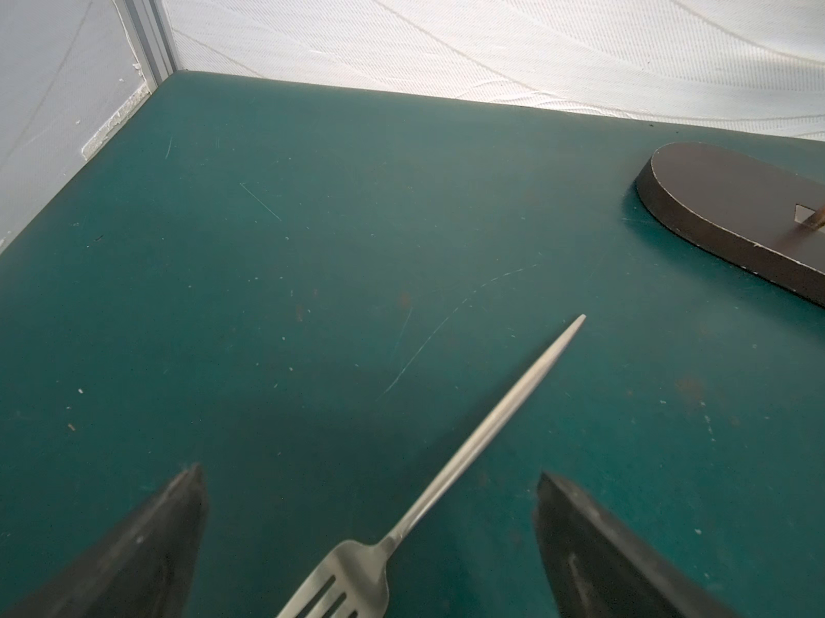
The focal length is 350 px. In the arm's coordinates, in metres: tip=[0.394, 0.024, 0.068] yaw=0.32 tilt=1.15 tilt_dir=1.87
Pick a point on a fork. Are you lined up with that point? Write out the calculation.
Fork: at (344, 588)
Where the gripper would land if it went straight down: (366, 530)
Error right in the picture ≈ -0.008 m
Error up in the picture ≈ -0.017 m
Picture right, in the arm's axes = (cos(yaw), sin(yaw)) = (cos(0.32), sin(0.32)) = (0.949, 0.315)
Picture up, in the arm's axes = (-sin(yaw), cos(yaw)) = (-0.315, 0.949)
Move = error right · picture right + error up · picture up = -0.008 · (0.949, 0.315) + (-0.017) · (-0.315, 0.949) = (-0.002, -0.019) m
Goal = tip + move = (0.394, 0.024) + (-0.002, -0.019) = (0.392, 0.005) m
Length of the move = √((-0.002)² + (-0.019)²) = 0.019 m
Lined up (within 0.02 m)? 0.019 < 0.02, so yes
